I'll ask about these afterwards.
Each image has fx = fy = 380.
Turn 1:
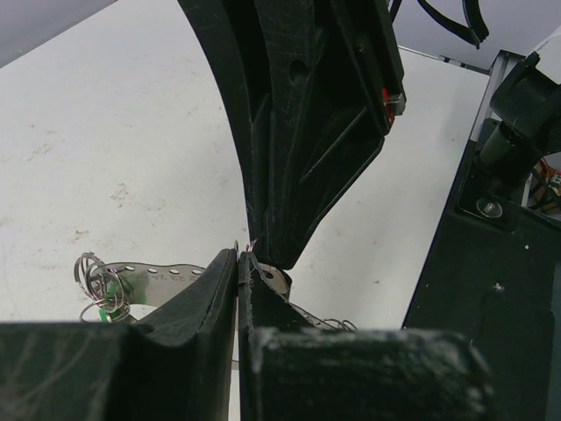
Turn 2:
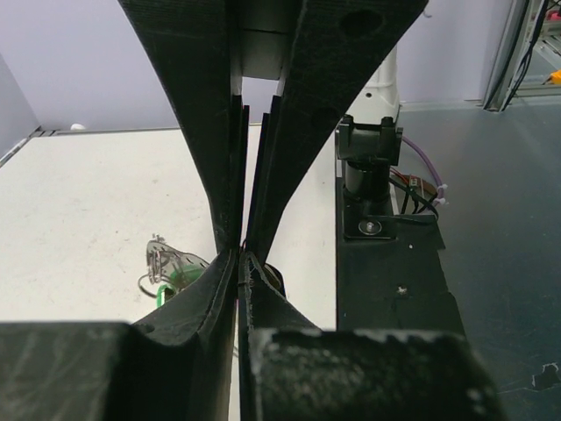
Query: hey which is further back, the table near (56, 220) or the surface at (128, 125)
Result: surface at (128, 125)
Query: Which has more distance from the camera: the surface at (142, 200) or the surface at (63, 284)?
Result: surface at (142, 200)
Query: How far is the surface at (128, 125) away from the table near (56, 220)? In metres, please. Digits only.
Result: 0.360
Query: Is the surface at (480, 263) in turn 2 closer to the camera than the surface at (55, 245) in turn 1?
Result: Nope.
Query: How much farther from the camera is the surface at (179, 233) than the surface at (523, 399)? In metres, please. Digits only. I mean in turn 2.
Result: 0.206
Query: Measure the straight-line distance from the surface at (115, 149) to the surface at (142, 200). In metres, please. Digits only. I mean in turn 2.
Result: 0.212
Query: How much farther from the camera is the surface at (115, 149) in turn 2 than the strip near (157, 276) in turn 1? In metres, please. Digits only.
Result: 0.623
